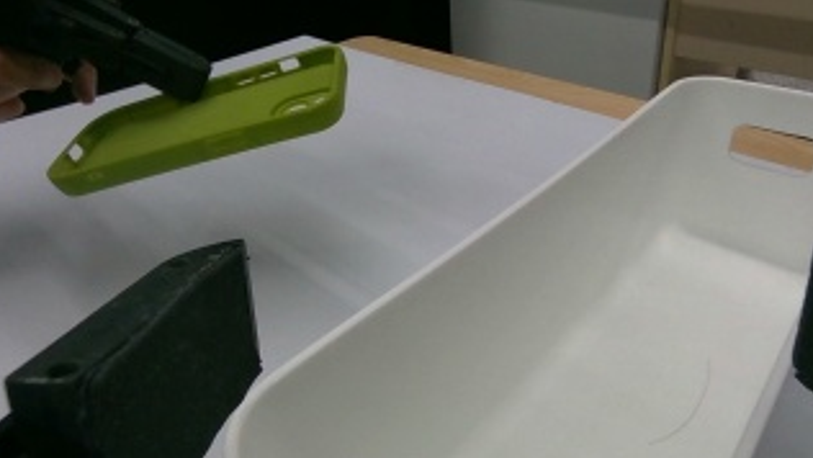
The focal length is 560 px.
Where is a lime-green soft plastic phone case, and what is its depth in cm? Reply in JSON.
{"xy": [274, 101], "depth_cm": 29.3}
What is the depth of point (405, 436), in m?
0.18
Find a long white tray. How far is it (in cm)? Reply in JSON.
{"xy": [538, 394], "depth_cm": 24.0}
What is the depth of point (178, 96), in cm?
31.3
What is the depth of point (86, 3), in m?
0.30
